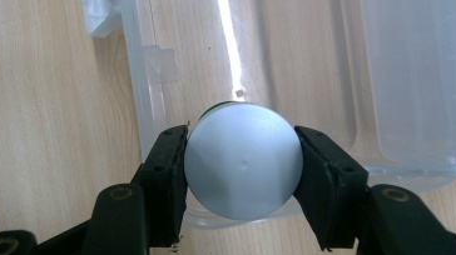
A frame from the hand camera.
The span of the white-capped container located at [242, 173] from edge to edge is 3.9 centimetres.
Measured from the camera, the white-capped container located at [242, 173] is 8.9 centimetres away.
